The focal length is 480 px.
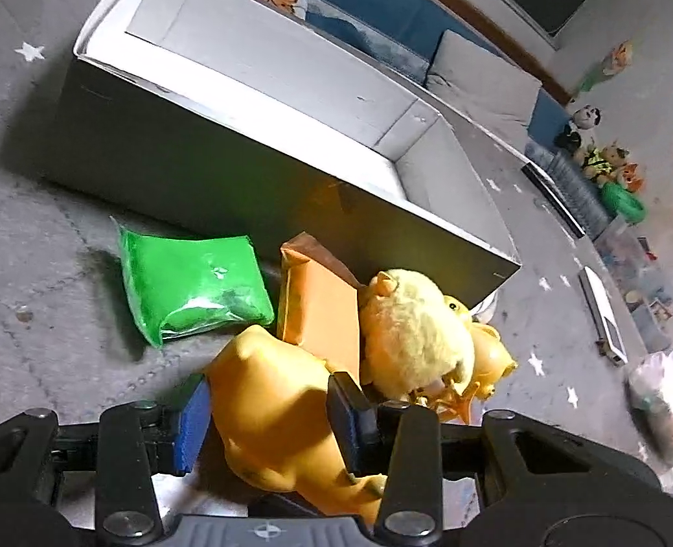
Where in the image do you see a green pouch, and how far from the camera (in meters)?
[195,284], 0.193 meters

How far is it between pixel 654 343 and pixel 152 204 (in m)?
2.163

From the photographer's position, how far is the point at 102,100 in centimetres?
17.1

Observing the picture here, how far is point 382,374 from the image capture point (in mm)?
231

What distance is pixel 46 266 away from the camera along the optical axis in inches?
6.94

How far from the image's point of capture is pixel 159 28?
312mm

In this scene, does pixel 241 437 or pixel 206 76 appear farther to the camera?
pixel 206 76

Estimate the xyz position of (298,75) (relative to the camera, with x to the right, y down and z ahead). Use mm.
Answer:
(-28, -160, 368)

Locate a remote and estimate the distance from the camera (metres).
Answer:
(604,313), 0.562 metres

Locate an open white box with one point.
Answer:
(267, 118)

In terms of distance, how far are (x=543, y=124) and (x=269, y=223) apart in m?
2.564

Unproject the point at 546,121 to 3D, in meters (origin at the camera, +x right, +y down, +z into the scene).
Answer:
(1.171, -0.814, 2.373)

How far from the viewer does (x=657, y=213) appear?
79.84 inches

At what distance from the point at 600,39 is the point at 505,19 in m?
0.649

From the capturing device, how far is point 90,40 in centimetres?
16.8

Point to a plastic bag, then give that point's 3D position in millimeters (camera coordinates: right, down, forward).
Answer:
(665,404), at (383, 146, 443)

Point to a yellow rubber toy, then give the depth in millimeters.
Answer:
[286, 417], 150 millimeters

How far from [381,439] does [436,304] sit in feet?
0.448

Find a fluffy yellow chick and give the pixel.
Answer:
(416,332)

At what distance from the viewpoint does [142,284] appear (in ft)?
0.599

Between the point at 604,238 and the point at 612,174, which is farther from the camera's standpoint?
the point at 612,174

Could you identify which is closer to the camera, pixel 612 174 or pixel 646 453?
pixel 646 453

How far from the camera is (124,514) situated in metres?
0.061
